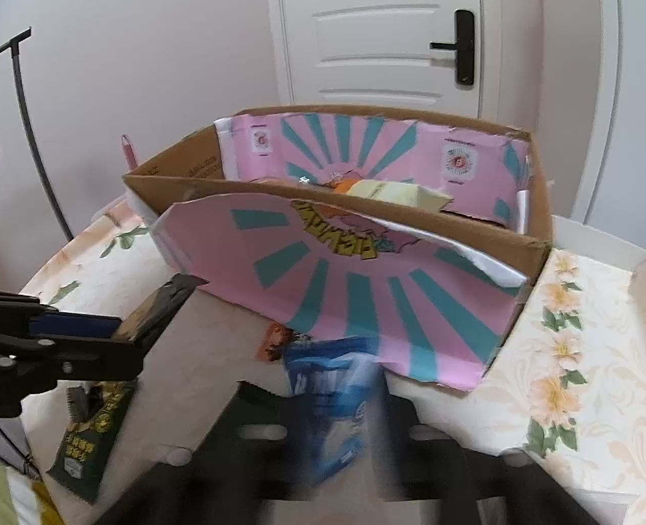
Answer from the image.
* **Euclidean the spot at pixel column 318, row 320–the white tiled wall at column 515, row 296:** white tiled wall not visible
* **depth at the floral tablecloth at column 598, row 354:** 0.146 m
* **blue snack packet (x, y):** column 331, row 405
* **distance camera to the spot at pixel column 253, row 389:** 0.160 m
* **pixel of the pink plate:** not in frame
